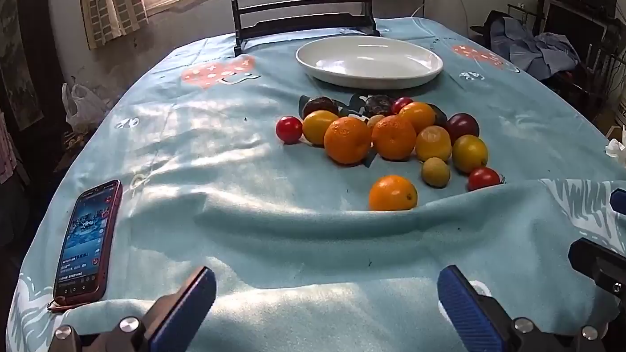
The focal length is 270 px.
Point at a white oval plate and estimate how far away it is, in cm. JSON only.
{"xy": [364, 62], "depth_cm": 47.1}
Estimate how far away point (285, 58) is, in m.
0.50
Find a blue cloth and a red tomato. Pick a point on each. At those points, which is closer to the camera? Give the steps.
Blue cloth: at (327, 341), depth ≈ 13.5 cm
Red tomato: at (290, 128), depth ≈ 28.7 cm
Depths: 13.5 < 28.7
Answer: blue cloth
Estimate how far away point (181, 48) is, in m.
0.69
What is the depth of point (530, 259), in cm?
15.9
